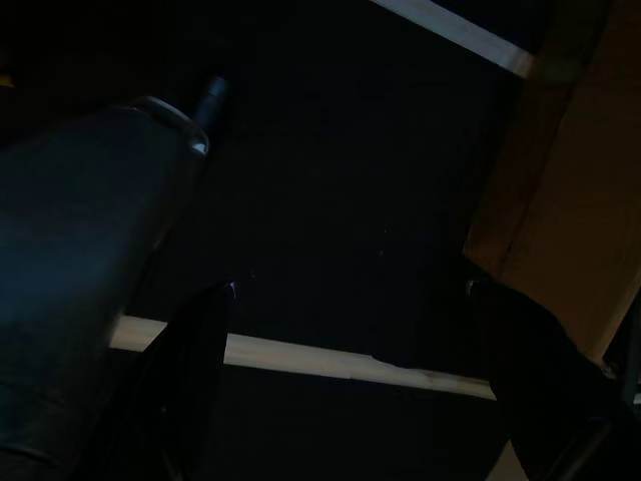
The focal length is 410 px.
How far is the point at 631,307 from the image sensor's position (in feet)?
1.38

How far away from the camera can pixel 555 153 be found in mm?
486

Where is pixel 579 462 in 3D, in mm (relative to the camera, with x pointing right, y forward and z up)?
(42, 65, -37)

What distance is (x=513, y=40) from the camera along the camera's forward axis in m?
0.60

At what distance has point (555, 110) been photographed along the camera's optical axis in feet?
1.62

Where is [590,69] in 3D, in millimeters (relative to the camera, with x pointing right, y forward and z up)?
(300, 446, 186)

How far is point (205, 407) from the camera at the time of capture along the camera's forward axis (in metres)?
0.09

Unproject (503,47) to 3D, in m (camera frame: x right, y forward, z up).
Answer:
(0.272, 0.598, 0.282)

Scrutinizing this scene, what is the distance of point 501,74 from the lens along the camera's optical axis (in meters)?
0.61

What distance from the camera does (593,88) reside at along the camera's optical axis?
439 mm

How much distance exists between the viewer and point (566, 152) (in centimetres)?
46.9

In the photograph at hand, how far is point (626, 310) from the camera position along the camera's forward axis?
40.2 centimetres
